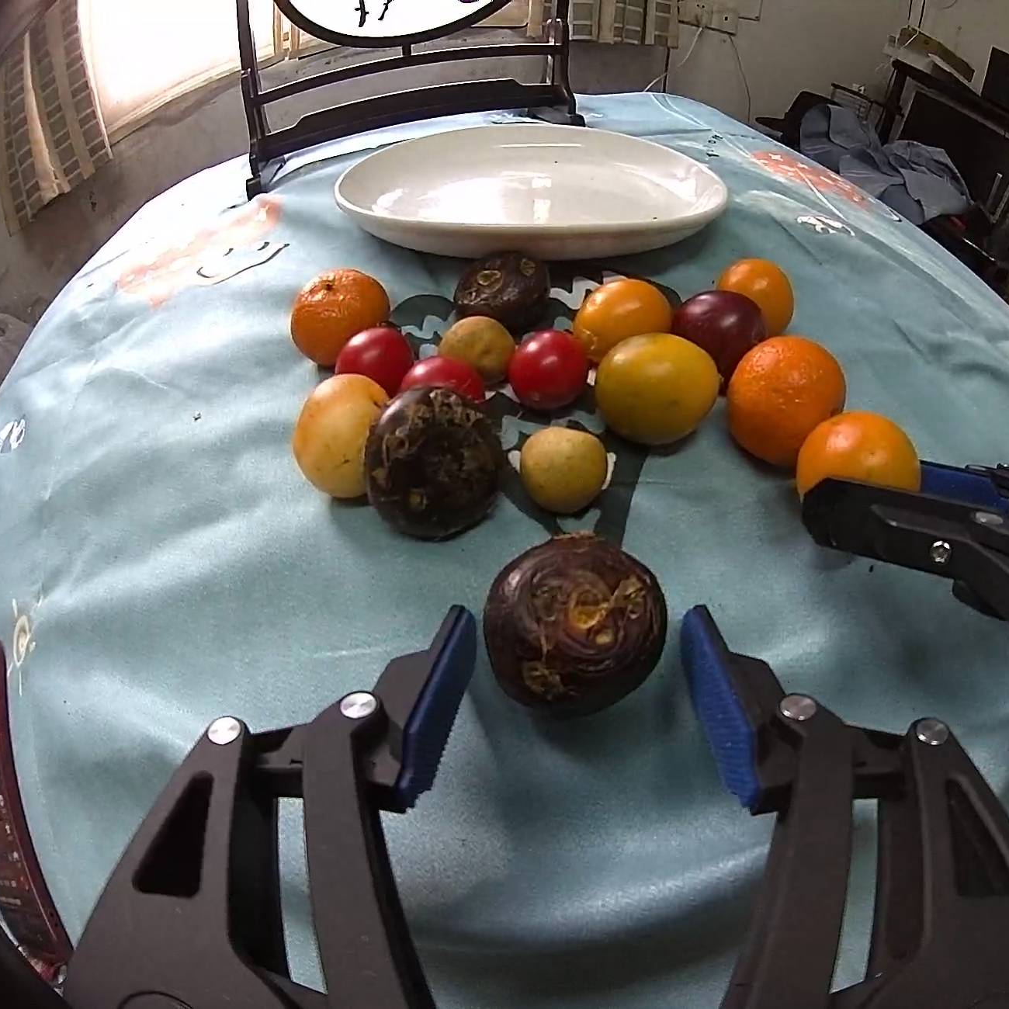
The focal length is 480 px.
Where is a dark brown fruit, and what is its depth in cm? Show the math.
Location: (574, 618)
Endpoints: (491, 662), (659, 588)
Apparent size = sqrt((659 - 491)**2 + (662 - 588)**2) = 184 px
Actual size ~ 4.3 cm
Depth = focal length * actual size / apparent size = 480 * 4.3 / 184 = 11.2 cm
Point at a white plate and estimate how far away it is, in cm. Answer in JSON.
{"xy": [544, 191], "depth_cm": 28.6}
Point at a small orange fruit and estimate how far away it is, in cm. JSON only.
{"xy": [341, 303], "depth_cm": 16.6}
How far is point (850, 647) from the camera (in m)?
0.124
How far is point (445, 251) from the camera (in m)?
0.204
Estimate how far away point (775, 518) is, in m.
0.151
